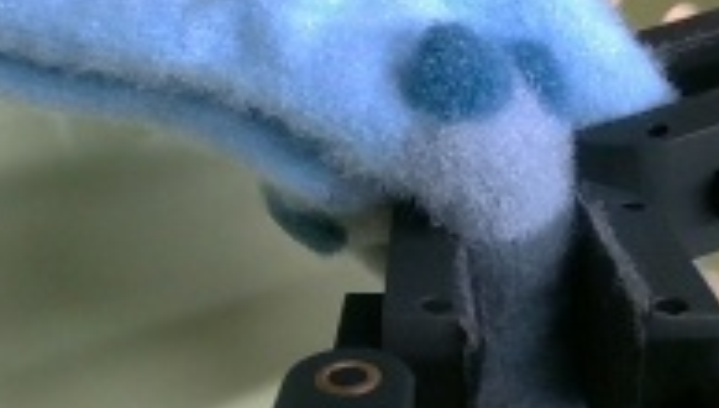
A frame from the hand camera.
The camera is separated from the spot at pixel (631,298) by 7.2 centimetres.
A straight line from the spot at pixel (709,165) to the spot at pixel (179,20) would be 6.4 centimetres long.
The distance between the camera and the spot at pixel (290,328) comes out to 18.7 centimetres.
The distance between the camera and the spot at pixel (709,165) comes out to 9.5 centimetres.
The spot at pixel (605,113) has a depth from the camera of 10.2 centimetres.
The depth of the spot at pixel (179,20) is 8.3 centimetres.
